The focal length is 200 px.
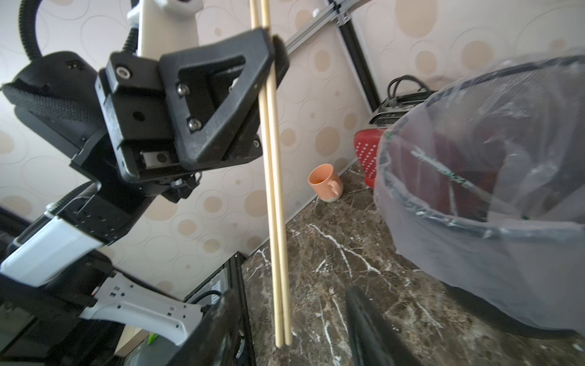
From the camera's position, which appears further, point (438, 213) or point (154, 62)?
point (438, 213)

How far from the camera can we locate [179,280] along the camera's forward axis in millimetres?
760

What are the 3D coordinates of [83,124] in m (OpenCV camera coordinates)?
(-0.167, -0.043, 0.164)

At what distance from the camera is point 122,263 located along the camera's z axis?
668 mm

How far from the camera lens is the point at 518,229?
147mm

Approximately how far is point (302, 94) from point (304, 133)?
12.0 cm

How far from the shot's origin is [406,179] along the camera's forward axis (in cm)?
32.3

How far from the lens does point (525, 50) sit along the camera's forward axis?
0.350 m

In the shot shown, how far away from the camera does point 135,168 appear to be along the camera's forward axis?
12.0 cm

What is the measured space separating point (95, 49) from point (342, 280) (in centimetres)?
76.4

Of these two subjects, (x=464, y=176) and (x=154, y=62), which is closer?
(x=154, y=62)

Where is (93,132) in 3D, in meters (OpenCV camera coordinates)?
(-0.163, -0.038, 0.168)

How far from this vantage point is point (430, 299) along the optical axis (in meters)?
0.368

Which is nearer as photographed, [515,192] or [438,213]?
[438,213]

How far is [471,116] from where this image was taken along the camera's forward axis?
0.298 m

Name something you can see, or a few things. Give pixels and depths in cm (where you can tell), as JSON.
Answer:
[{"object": "mesh bin", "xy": [475, 227]}, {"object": "red toaster", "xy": [366, 152], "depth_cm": 51.7}, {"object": "orange cup", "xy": [324, 182], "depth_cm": 61.8}, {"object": "disposable chopsticks", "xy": [275, 190], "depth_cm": 11.5}, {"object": "packaging", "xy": [440, 167]}]

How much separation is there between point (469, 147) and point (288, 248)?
0.508 m

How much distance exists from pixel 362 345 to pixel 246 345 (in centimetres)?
55.2
